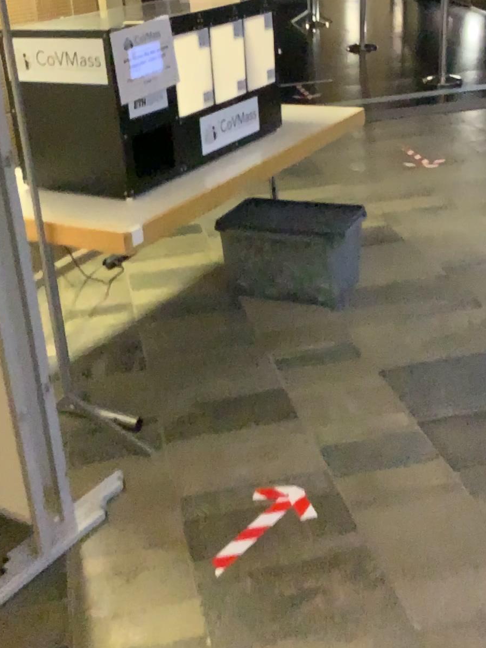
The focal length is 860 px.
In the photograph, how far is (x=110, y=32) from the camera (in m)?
2.58

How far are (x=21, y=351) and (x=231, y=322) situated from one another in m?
1.45

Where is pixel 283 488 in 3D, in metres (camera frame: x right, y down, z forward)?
(0.12, 0.47, 2.52)

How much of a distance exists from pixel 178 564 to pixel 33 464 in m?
0.45

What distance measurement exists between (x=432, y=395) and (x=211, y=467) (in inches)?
31.6

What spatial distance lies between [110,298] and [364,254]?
1206 millimetres

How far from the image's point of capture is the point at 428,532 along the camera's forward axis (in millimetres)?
2294

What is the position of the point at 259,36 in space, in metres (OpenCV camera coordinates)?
(0.06, -1.11, 3.24)

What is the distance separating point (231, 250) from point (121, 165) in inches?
41.3

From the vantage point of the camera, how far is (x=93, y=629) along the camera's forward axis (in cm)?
208

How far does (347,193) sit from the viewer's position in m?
4.92

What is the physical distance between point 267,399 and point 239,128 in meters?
1.02

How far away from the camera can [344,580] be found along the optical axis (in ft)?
7.09

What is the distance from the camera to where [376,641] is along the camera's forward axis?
6.49 feet

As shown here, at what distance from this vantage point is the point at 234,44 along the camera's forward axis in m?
3.11

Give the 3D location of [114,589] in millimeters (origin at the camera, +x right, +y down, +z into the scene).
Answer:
(-317, 650, 2190)

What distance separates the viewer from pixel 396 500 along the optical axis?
2428 millimetres

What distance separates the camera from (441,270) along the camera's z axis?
3.83 metres
